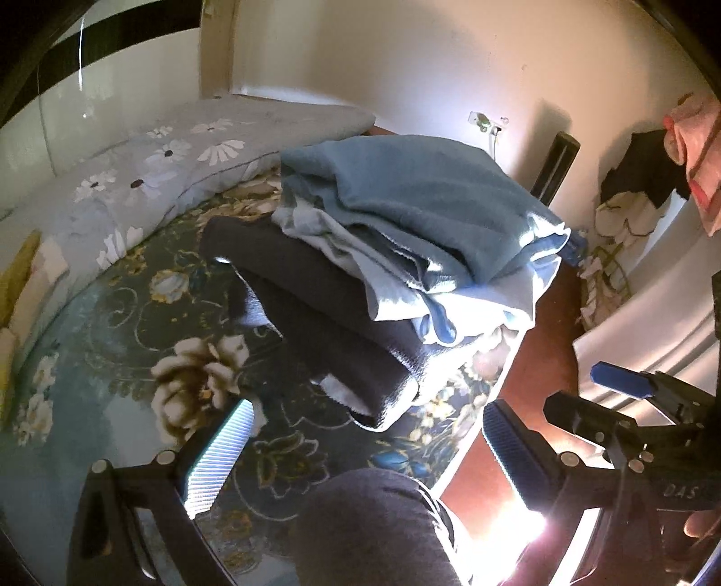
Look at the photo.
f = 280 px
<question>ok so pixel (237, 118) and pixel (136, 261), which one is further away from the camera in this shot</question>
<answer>pixel (237, 118)</answer>
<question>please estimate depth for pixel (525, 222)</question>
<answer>18.1 cm</answer>
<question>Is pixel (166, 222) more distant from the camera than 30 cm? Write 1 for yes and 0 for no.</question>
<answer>1</answer>
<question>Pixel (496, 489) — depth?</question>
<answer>70.1 cm</answer>
